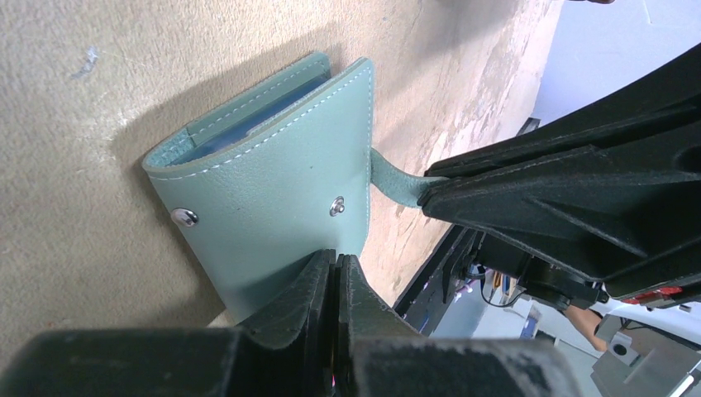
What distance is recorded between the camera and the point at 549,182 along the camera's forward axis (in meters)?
0.117

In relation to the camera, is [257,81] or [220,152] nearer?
[220,152]

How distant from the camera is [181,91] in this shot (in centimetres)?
9.1

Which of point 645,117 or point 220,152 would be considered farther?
point 645,117

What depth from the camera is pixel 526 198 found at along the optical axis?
0.126m

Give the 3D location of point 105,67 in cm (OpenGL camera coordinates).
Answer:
(-5.4, 2.9, -7.6)

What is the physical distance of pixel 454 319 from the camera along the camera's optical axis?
555mm

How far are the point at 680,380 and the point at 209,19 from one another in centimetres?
92.8

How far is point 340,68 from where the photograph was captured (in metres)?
0.141

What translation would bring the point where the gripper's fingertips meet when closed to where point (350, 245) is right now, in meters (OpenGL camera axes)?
(0.005, 0.004, -0.017)

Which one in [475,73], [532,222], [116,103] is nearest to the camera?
[116,103]

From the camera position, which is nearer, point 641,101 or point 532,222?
point 641,101

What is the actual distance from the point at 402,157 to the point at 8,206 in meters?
0.179

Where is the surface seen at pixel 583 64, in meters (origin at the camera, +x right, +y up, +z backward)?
(0.358, 0.213, -0.553)

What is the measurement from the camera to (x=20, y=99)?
0.066 meters

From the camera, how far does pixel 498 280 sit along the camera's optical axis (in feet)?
1.660

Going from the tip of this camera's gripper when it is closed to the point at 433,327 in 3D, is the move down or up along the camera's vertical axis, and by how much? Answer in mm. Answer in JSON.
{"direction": "down", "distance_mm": 135}

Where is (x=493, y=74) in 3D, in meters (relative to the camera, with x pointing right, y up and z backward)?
(0.125, 0.114, -0.322)

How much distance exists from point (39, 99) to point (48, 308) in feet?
0.156

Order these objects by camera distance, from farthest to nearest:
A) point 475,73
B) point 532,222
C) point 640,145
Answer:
point 475,73 > point 532,222 > point 640,145

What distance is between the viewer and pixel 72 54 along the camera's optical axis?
71mm

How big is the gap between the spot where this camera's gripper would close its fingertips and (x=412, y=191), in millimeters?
42

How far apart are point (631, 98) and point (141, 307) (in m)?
0.167

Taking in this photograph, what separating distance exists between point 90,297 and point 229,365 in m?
0.081

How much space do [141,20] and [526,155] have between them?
12.5cm

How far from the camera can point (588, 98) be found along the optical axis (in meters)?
0.577

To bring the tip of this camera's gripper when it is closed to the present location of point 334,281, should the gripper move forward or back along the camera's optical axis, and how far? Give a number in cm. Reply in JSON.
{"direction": "back", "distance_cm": 3.8}
